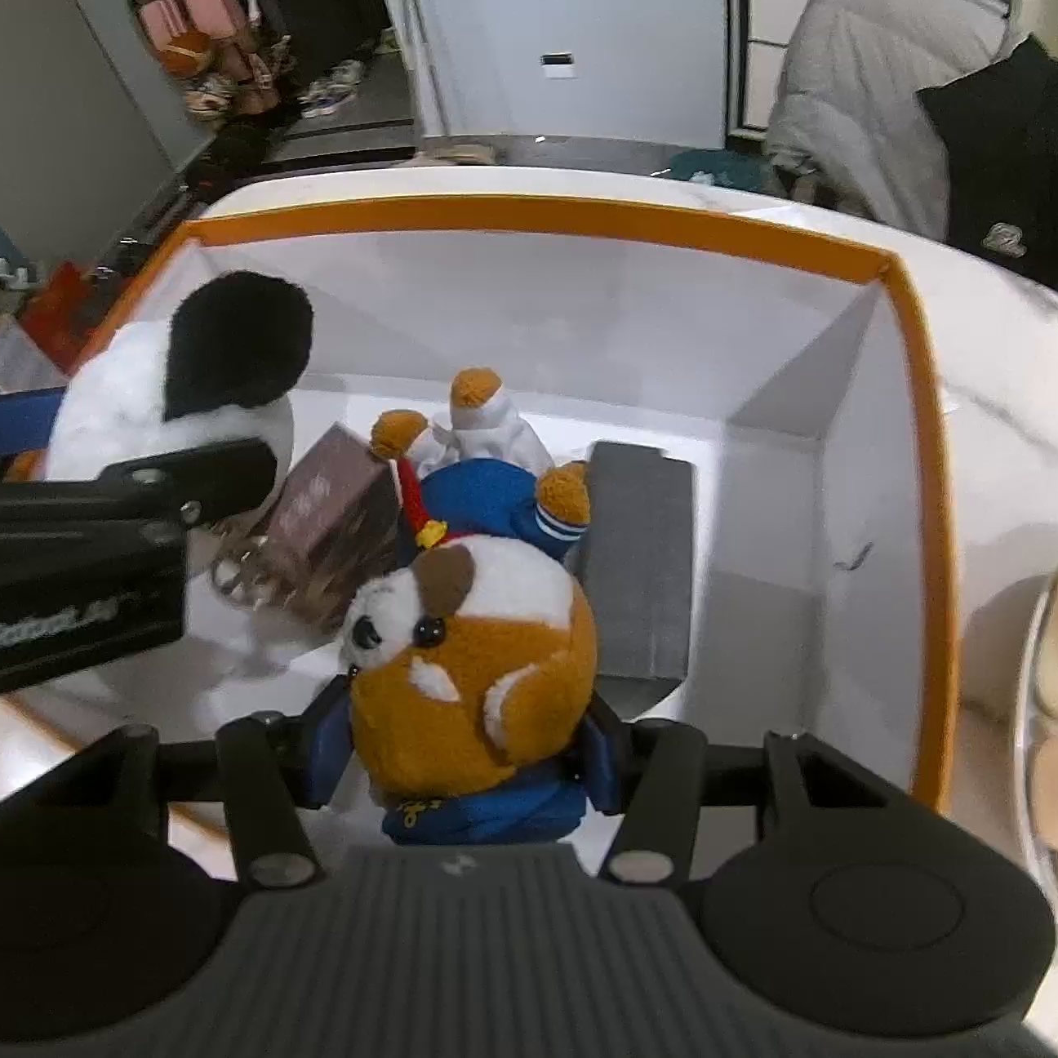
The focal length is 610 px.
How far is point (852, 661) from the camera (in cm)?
16.1
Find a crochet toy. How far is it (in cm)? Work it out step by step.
Location: (471, 651)
Edge pixels: (350, 691), (591, 686)
Apparent size = √((591 - 350)² + (691 - 686)²) = 241 px
True size ≈ 4.6 cm
Distance from the camera = focal length × true size / apparent size = 610 × 4.6 / 241 = 11.6 cm
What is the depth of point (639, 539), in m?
0.17
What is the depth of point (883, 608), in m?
0.14
